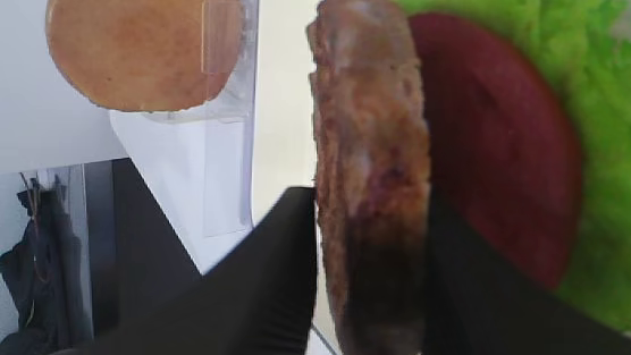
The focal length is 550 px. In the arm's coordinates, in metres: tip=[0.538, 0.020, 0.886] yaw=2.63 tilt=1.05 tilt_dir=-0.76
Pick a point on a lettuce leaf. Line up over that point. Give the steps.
Lettuce leaf: at (614, 86)
Spot straight below the gripper: (469, 192)
Gap right in the picture ≈ 0.032 m
Gap up in the picture ≈ 0.029 m
Picture right, in the arm's axes = (cos(yaw), sin(yaw)) = (cos(2.63), sin(2.63)) = (-0.872, 0.490)
Picture up, in the arm's axes = (-sin(yaw), cos(yaw)) = (-0.490, -0.872)
Move = gap right × picture right + gap up × picture up = 0.032 × (-0.872, 0.490) + 0.029 × (-0.490, -0.872) = (-0.042, -0.010) m
Target = tip + move = (0.538, 0.020) + (-0.042, -0.010) = (0.496, 0.010) m
Distance to move = √((-0.042)² + (-0.010)²) = 0.043 m
Lined up before moving (within 0.02 m)? 0.043 ≥ 0.02, so no
